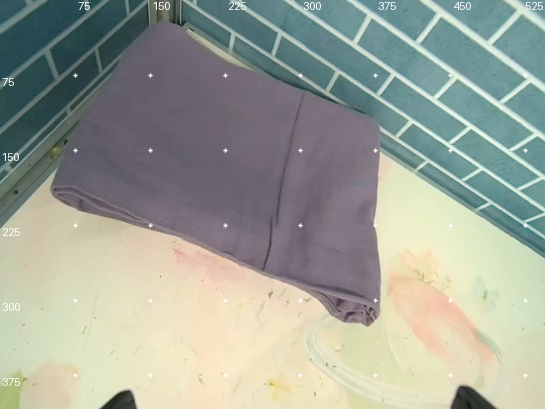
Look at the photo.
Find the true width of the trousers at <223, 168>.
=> 32.8 centimeters or so.
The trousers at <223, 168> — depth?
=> Its depth is about 35.2 centimeters.
